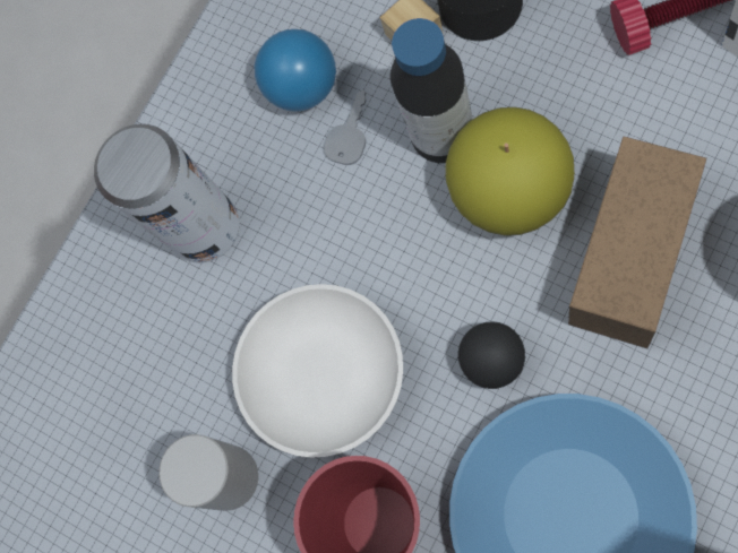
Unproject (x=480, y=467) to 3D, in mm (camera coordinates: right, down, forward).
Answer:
(70, 119, 674)

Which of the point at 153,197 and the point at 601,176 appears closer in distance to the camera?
the point at 153,197

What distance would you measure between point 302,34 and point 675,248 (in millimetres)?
285

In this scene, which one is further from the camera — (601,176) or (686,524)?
(601,176)

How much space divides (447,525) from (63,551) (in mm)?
256

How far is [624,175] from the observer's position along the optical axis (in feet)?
2.166

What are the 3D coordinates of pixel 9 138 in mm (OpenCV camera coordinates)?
(-592, -228, 1783)

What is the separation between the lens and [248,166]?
0.768 m

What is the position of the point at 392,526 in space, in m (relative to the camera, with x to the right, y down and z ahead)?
(0.015, 0.159, 0.687)

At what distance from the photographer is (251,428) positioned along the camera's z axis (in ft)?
2.277

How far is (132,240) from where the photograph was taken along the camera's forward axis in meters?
0.769

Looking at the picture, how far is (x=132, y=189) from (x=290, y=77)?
0.492 feet

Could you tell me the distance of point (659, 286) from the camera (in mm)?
640

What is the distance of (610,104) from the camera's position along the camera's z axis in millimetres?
734

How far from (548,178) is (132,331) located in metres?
0.306

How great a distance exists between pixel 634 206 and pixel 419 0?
21.5cm

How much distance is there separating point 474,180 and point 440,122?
0.143 feet

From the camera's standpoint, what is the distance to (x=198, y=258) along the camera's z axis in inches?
29.16

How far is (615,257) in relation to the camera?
649 millimetres

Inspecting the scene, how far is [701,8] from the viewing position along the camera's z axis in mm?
718
